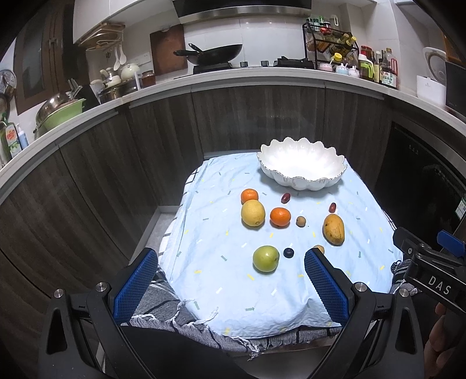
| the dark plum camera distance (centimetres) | 32.0 |
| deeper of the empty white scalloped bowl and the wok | wok |
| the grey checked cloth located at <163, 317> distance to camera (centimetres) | 17.9 |
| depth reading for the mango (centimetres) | 32.4 |
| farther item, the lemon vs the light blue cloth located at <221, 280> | lemon |
